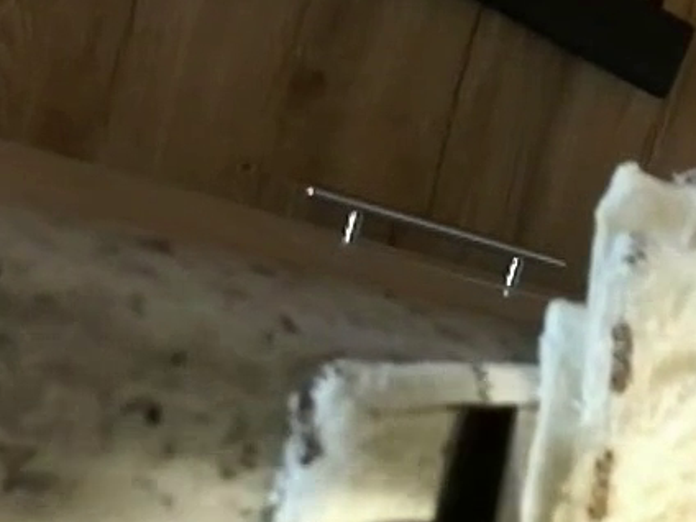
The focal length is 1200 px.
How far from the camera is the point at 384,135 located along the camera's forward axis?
44.43 inches

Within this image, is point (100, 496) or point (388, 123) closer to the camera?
point (100, 496)

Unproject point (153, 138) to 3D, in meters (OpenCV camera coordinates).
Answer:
(-0.158, -0.102, 1.086)

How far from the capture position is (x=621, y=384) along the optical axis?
0.166 m

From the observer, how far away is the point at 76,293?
0.528 ft

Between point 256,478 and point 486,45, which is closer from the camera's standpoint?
point 256,478

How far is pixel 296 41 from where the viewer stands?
43.28 inches

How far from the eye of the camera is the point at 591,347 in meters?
0.168

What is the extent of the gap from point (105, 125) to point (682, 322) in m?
0.947

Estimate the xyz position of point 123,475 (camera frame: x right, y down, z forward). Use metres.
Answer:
(-0.028, 0.028, 0.164)

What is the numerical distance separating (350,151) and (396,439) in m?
0.958

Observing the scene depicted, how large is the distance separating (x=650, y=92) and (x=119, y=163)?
48.7cm

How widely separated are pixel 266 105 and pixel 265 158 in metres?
0.046

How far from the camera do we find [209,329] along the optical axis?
0.545 ft

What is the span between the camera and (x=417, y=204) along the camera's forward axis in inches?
45.02

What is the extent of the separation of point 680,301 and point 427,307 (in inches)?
1.52

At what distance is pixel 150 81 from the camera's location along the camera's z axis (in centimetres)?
108.0

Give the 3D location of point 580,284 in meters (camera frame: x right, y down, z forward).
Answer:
(0.233, 0.024, 1.202)

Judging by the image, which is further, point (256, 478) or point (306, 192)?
point (306, 192)

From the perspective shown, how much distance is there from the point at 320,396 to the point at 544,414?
0.102 ft

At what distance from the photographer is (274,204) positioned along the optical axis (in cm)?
111.5
